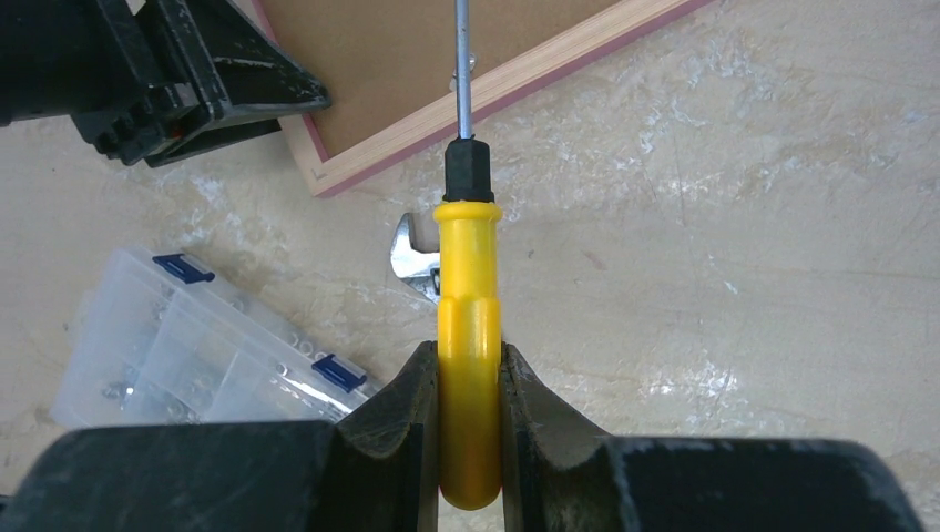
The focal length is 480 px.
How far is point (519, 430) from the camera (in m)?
0.080
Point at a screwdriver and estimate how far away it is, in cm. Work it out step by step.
Position in the image: (468, 215)
Opposite edges: (440, 254), (496, 254)
Apparent size = 496 - 440 = 56 px
Actual size ≈ 1.5 cm
Distance = focal length * actual size / apparent size = 480 * 1.5 / 56 = 12.9 cm
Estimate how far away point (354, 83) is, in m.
0.282
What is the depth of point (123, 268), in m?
0.287
